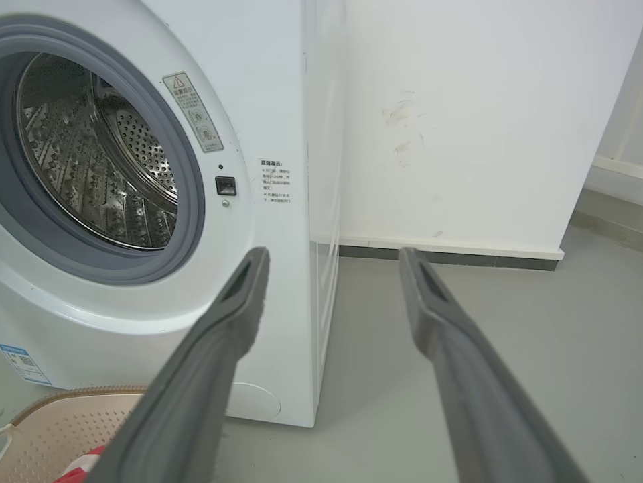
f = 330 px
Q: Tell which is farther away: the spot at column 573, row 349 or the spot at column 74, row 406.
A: My answer is the spot at column 573, row 349.
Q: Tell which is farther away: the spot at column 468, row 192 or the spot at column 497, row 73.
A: My answer is the spot at column 468, row 192.
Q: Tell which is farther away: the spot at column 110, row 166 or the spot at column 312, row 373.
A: My answer is the spot at column 110, row 166.
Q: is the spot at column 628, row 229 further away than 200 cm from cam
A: no
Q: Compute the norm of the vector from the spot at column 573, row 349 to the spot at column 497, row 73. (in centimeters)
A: roughly 68.1 cm
